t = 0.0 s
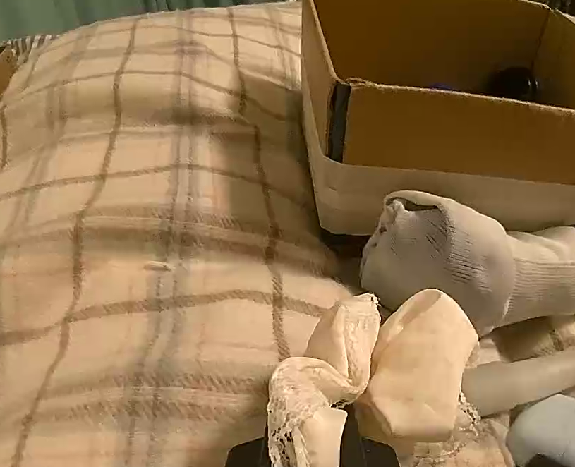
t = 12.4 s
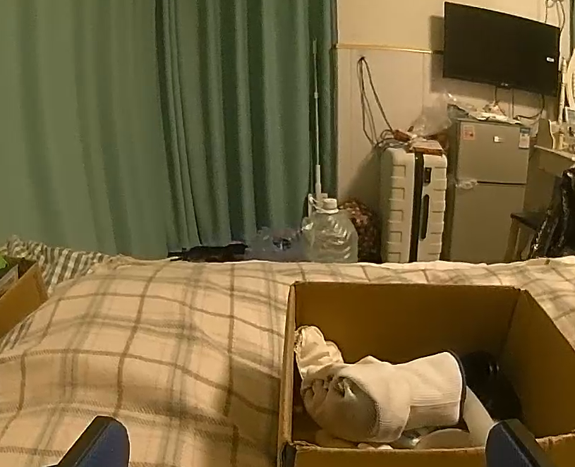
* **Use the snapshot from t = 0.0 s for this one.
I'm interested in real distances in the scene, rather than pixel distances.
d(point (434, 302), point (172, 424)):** 89 millimetres
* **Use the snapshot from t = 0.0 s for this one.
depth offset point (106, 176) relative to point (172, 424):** 107 millimetres
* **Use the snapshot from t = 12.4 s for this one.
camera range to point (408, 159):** 1899 millimetres
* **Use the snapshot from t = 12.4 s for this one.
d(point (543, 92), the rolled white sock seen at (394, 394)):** 2500 millimetres
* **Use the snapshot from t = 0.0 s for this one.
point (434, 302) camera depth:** 124 millimetres
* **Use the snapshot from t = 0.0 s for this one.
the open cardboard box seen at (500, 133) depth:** 180 millimetres
